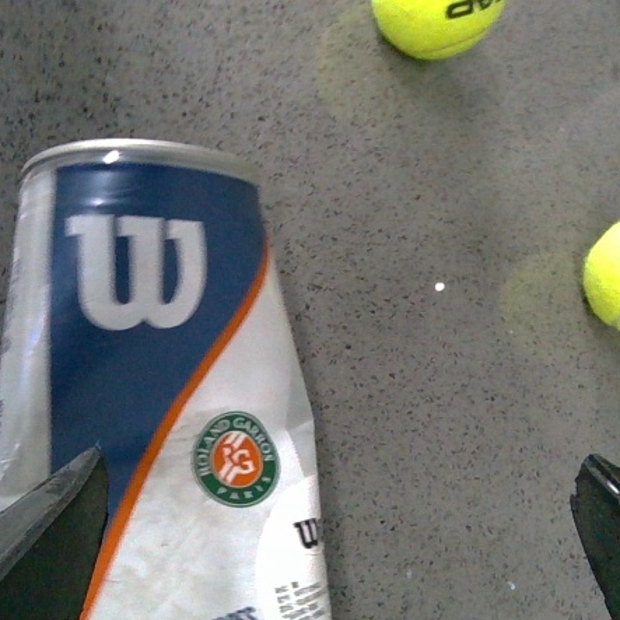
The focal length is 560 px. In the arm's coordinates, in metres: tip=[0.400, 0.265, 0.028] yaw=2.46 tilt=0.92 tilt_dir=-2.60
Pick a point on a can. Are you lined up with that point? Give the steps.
Can: pixel (154, 420)
Where the gripper would land, going straight down: (210, 488)
Offset right in the picture ~ -0.019 m
Offset up in the picture ~ 0.017 m
Picture right, in the arm's axes = (cos(yaw), sin(yaw)) = (cos(2.46), sin(2.46)) = (-0.777, 0.630)
Picture up, in the arm's axes = (-sin(yaw), cos(yaw)) = (-0.630, -0.777)
Move = offset right * picture right + offset up * picture up = -0.019 * (-0.777, 0.630) + 0.017 * (-0.630, -0.777) = (0.004, -0.025) m
New position = tip + move = (0.400, 0.265) + (0.004, -0.025) = (0.404, 0.240) m
Length of the move = sqrt(0.004**2 + (-0.025)**2) = 0.025 m
Lined up (within 0.02 m)? 0.025 >= 0.02, so no
